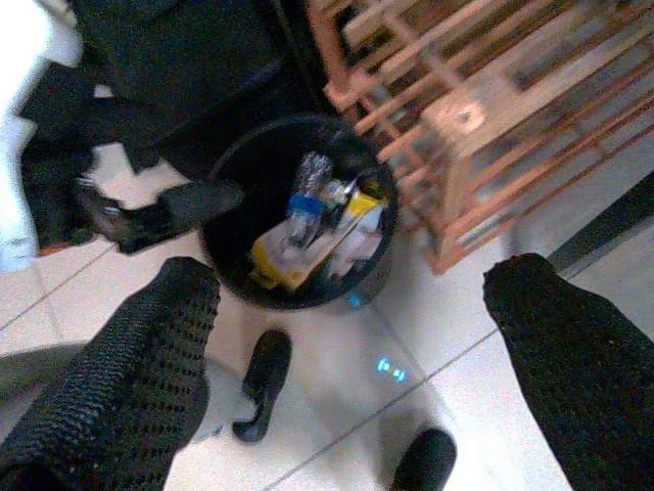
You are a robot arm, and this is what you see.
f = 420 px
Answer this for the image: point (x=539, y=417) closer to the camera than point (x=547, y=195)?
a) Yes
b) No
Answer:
a) Yes
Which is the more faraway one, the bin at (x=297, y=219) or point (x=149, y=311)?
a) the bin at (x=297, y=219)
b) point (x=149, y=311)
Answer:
a) the bin at (x=297, y=219)
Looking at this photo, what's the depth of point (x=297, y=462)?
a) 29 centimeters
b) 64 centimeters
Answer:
b) 64 centimeters
